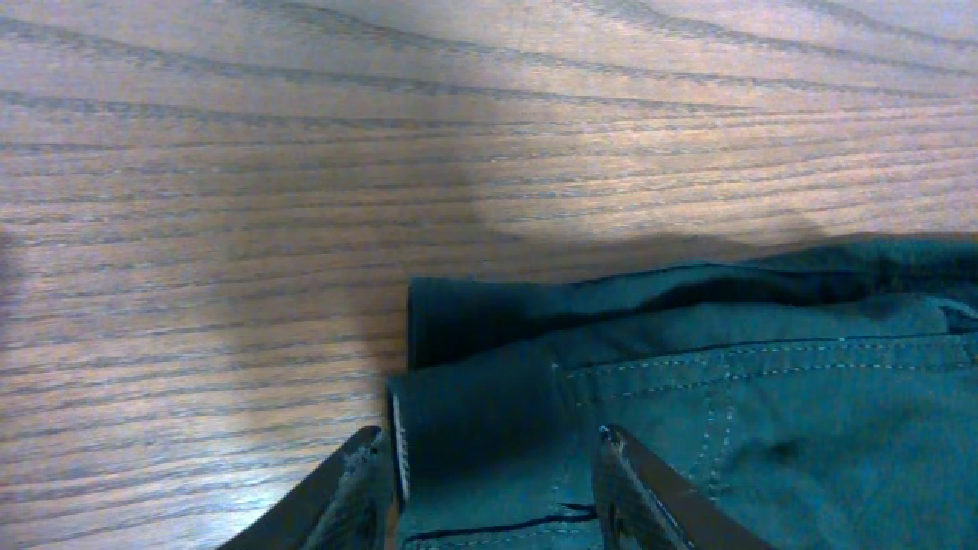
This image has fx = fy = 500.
Before grasping the garment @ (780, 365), should you move the gripper right?
yes
if the hand moves 2.2cm straight ahead, does it still fall short of the garment
yes
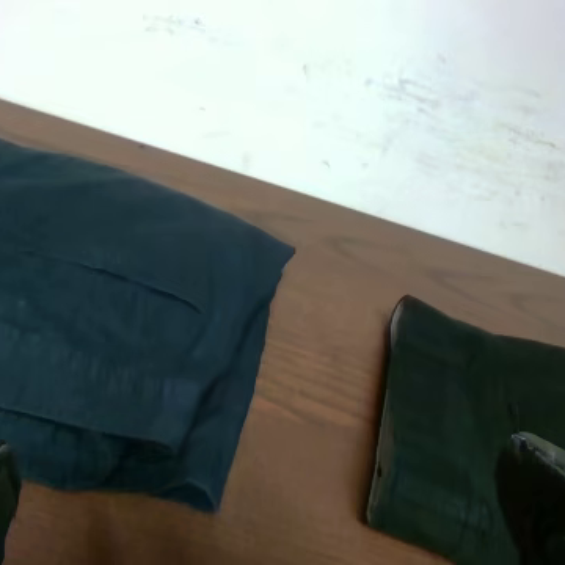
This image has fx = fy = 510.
Before grasping the cloth @ (481, 385), should you move the gripper right?
yes
if the hand moves 40cm straight ahead, does it still fall short of the black garment @ (16, 298)
no
